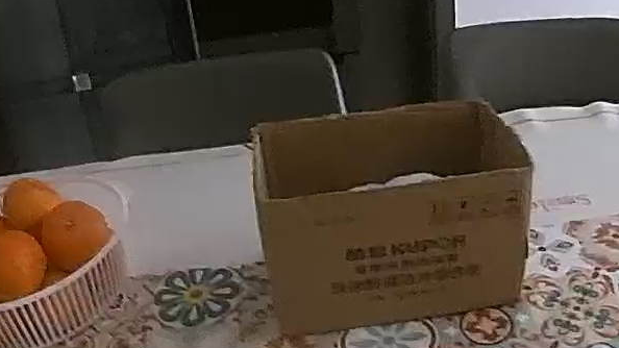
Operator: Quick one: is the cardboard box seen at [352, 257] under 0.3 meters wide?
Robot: Yes
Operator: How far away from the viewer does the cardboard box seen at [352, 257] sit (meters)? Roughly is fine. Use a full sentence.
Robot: From the lens, the cardboard box seen at [352, 257] is about 0.54 meters away.
